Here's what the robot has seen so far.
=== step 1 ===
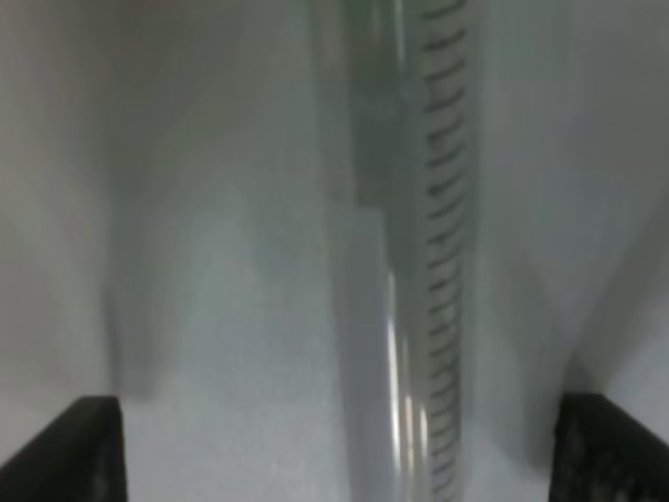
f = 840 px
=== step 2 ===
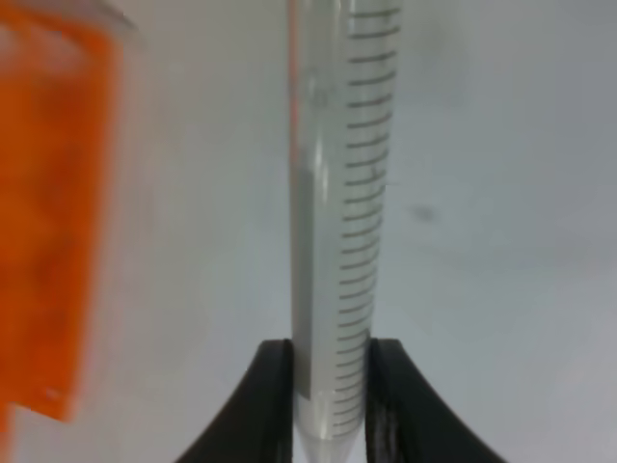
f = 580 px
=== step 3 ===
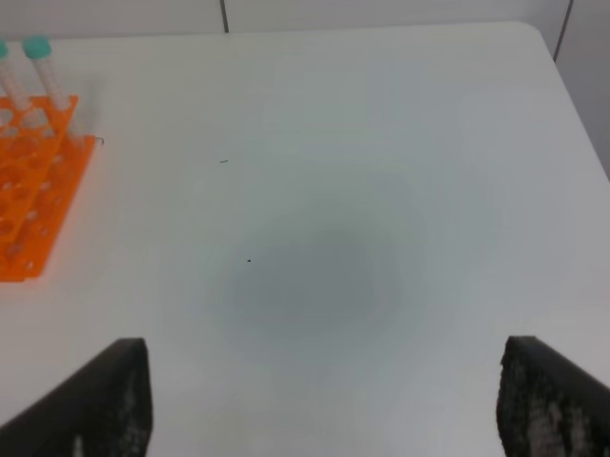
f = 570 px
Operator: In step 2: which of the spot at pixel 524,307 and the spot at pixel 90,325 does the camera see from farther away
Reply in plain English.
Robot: The spot at pixel 90,325 is further away.
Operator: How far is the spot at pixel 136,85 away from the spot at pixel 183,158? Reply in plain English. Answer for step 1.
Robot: Estimated: 1.2 centimetres.
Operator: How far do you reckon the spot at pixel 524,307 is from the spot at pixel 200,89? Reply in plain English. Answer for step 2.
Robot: Close to 16.6 centimetres.
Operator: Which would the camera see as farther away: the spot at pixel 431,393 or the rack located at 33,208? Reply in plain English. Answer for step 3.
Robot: The rack located at 33,208 is the farther one.
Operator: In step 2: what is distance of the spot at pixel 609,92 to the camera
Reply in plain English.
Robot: Estimated at 22.2 centimetres.
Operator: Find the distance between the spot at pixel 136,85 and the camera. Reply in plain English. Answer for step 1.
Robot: Depth: 11.2 centimetres.
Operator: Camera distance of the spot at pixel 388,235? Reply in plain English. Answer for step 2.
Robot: It's about 25.0 centimetres away.
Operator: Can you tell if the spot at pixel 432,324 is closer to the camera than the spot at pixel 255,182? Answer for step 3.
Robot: Yes.
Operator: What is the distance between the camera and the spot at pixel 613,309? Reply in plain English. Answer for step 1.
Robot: I'd say 12.6 centimetres.
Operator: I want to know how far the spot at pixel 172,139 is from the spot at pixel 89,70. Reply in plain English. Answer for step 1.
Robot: Estimated: 1.4 centimetres.
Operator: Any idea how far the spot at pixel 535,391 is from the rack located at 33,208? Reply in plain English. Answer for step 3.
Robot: Around 45.2 centimetres, point to point.
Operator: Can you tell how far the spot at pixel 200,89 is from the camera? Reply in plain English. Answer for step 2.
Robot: It's about 25.1 centimetres away.
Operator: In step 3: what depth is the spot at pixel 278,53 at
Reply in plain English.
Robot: The camera is 66.2 centimetres from the spot at pixel 278,53.
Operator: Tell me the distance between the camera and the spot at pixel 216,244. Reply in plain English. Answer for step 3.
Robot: It's 48.1 centimetres away.
